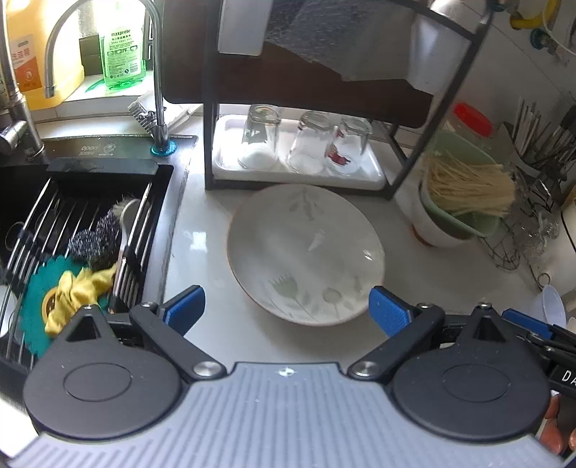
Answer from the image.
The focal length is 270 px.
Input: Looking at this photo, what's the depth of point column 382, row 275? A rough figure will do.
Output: approximately 29 centimeters
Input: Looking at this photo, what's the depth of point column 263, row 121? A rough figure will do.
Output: approximately 35 centimeters
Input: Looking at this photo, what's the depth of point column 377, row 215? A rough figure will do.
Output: approximately 40 centimeters
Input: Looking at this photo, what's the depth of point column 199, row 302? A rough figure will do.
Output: approximately 13 centimeters
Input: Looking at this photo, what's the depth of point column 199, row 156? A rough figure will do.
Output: approximately 40 centimeters
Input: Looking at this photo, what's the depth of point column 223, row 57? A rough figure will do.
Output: approximately 23 centimeters
